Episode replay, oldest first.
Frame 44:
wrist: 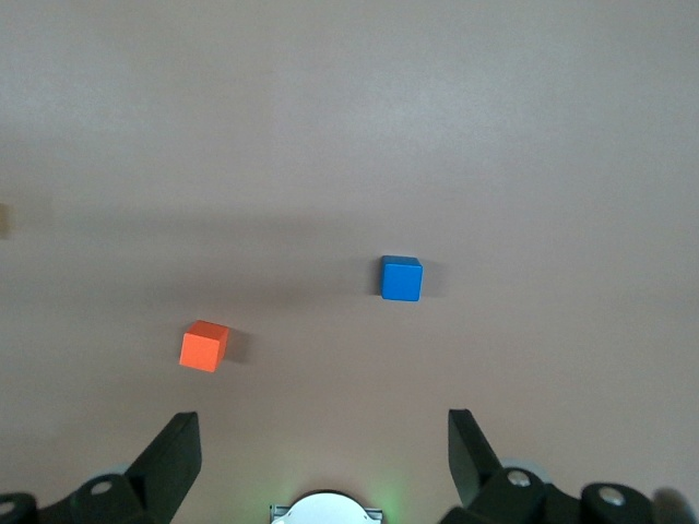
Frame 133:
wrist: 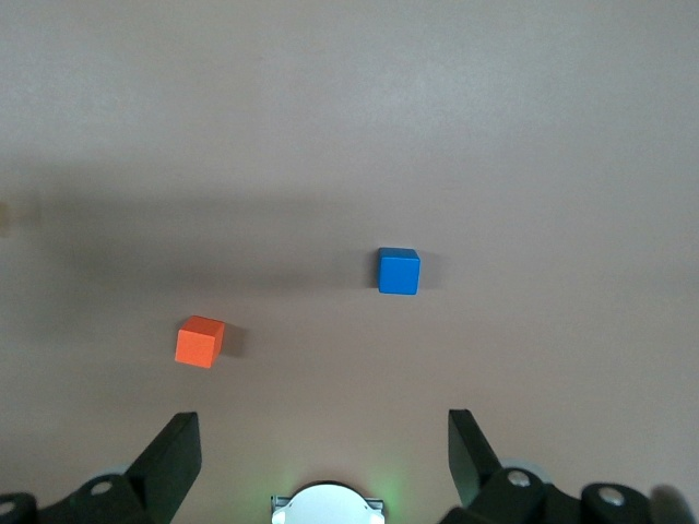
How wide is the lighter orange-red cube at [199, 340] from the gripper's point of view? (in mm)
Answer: 59 mm
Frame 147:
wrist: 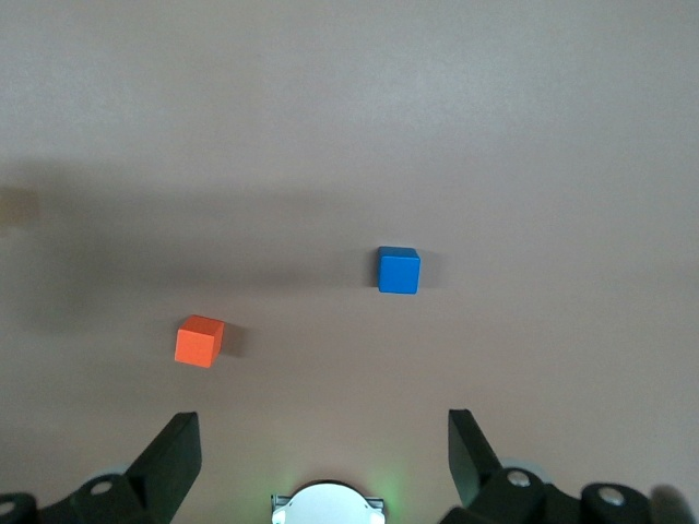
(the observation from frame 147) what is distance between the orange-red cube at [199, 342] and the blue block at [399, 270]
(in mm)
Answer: 283 mm
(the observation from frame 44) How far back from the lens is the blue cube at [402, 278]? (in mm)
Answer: 549 mm
